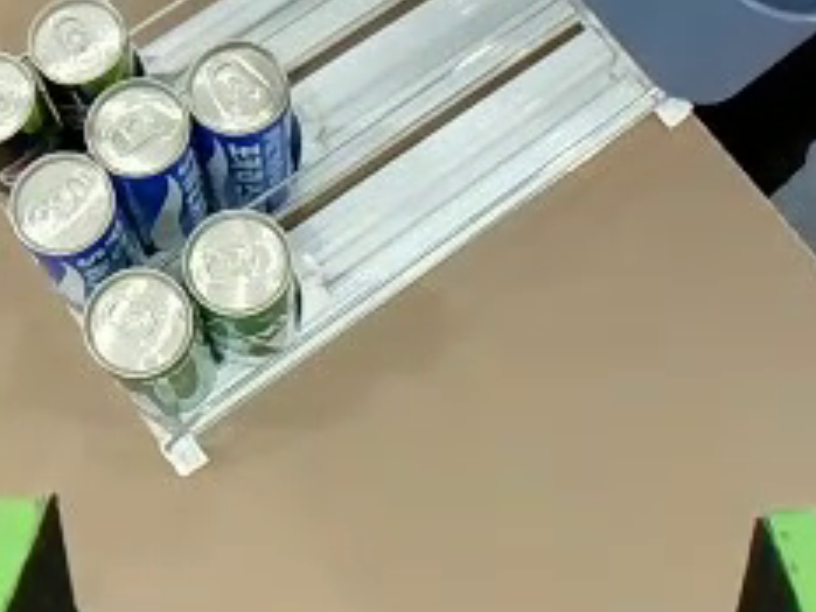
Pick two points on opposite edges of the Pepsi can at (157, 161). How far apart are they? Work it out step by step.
Actual size: about 4.3 cm
Endpoints: (112, 185), (189, 144)
Size in pixels = sqrt((189 - 112)^2 + (185 - 144)^2) = 87 px
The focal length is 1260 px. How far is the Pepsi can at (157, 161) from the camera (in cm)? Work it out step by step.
Distance = focal length * actual size / size in pixels = 1260 * 4.3 / 87 = 62.3 cm
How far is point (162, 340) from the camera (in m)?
0.572
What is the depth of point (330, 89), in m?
0.763
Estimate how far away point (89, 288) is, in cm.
63.9
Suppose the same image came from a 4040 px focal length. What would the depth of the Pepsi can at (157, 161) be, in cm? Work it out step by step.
Distance = focal length * actual size / size in pixels = 4040 * 4.3 / 87 = 199.7 cm
